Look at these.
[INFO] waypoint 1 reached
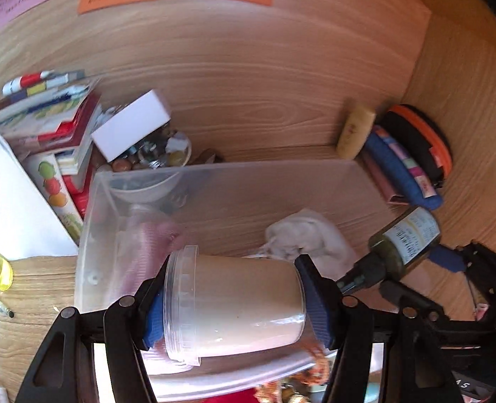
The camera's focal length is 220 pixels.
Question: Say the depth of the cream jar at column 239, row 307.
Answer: 8.3 cm

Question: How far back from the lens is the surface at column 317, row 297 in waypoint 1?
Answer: 8.2 cm

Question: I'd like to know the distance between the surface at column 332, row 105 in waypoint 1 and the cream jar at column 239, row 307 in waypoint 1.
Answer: 32.4 cm

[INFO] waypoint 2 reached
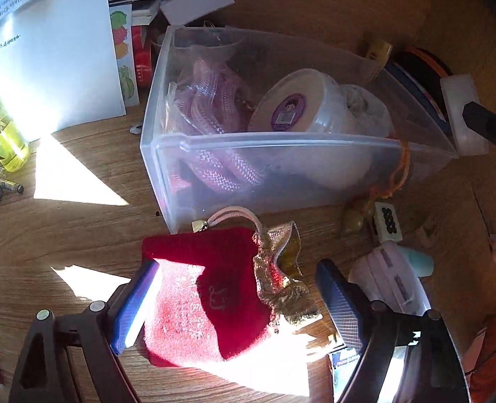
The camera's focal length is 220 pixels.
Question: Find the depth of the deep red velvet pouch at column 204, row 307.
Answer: 10.5 cm

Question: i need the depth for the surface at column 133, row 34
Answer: 12.7 cm

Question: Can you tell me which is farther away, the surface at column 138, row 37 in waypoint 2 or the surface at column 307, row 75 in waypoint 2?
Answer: the surface at column 138, row 37 in waypoint 2

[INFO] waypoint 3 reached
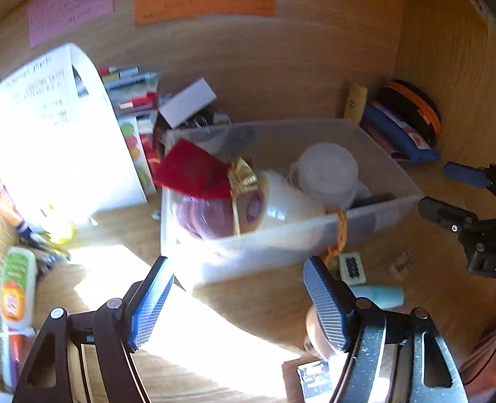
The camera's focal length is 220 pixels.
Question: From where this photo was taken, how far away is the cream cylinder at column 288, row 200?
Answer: 16.6 cm

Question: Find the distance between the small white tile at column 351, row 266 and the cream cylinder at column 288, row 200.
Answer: 9.7 cm

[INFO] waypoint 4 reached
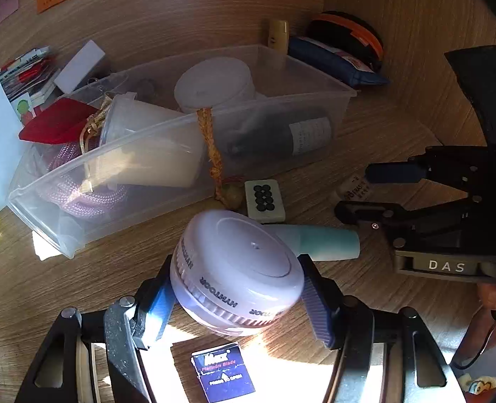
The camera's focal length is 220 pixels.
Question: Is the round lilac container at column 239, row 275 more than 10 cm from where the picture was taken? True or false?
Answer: false

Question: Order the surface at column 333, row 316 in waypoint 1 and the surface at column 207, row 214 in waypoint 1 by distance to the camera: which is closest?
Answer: the surface at column 333, row 316 in waypoint 1

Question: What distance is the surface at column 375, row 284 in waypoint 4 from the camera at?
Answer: 12.3 cm

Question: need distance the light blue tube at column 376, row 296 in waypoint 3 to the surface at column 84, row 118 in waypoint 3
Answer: 32.8 cm

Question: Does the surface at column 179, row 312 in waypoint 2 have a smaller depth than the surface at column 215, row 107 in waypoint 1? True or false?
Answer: true

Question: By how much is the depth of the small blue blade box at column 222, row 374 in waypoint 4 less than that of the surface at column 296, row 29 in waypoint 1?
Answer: 11.0 cm

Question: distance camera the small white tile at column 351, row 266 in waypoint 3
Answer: 18.8 cm

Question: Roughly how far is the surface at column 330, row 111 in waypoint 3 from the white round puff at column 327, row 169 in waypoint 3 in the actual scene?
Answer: 27.5 cm

